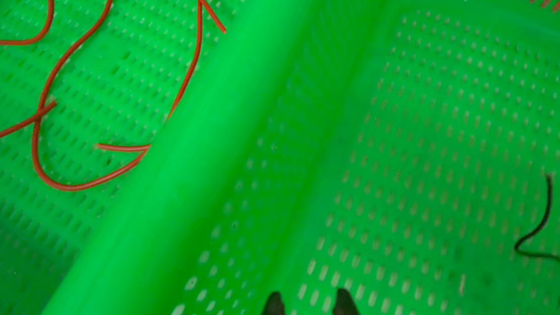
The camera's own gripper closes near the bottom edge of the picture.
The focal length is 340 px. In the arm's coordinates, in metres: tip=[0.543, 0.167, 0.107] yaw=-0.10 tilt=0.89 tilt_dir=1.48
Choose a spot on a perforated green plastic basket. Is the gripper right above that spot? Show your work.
Perforated green plastic basket: pixel (525, 3)
Going straight down, the gripper lands at: (302, 294)
Error right in the picture ≈ 0.141 m
Error up in the picture ≈ 0.153 m
Picture right, in the arm's axes = (cos(yaw), sin(yaw)) = (cos(-0.10), sin(-0.10)) = (0.995, -0.100)
Picture up, in the arm's axes = (-sin(yaw), cos(yaw)) = (0.100, 0.995)
Move = error right × picture right + error up × picture up = 0.141 × (0.995, -0.100) + 0.153 × (0.100, 0.995) = (0.156, 0.138) m
Goal = tip + move = (0.543, 0.167) + (0.156, 0.138) = (0.699, 0.305) m
Distance to move = √(0.156² + 0.138²) = 0.208 m
Lined up (within 0.02 m)? 0.208 ≥ 0.02, so no
